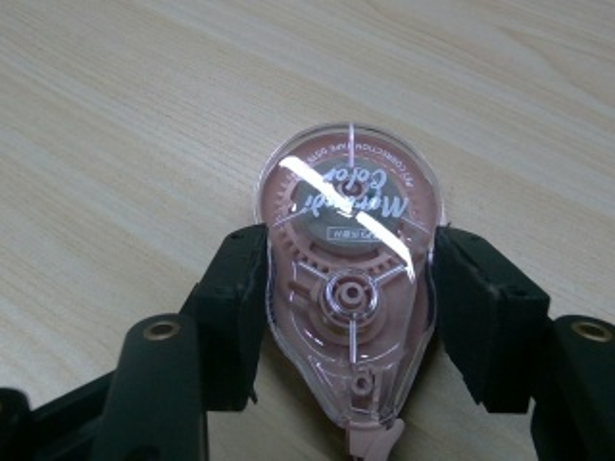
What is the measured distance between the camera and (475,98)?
15.0 centimetres

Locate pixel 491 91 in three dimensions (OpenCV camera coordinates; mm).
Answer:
(68, -51, 152)

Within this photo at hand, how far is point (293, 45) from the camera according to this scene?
16.1 centimetres

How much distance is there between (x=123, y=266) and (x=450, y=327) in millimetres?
88

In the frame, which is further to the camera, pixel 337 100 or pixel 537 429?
pixel 337 100

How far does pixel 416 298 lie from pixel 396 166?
0.033 m

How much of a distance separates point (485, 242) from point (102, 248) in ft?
0.333

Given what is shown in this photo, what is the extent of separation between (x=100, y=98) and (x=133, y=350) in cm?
11.5

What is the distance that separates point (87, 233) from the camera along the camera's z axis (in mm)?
122

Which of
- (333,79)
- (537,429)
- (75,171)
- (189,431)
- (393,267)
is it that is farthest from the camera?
(333,79)

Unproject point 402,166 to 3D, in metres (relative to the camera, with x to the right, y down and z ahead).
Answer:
(0.024, -0.016, 0.103)

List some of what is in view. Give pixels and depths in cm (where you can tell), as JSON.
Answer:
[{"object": "clear pink correction tape dispenser", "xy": [350, 193]}, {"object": "wooden table", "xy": [62, 116], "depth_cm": 14.2}]

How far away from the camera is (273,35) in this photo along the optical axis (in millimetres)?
163

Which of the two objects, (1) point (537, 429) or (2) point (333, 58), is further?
(2) point (333, 58)

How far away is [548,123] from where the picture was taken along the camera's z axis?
0.145 m

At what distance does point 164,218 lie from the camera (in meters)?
0.125

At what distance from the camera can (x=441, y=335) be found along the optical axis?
90mm

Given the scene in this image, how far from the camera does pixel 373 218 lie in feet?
0.316
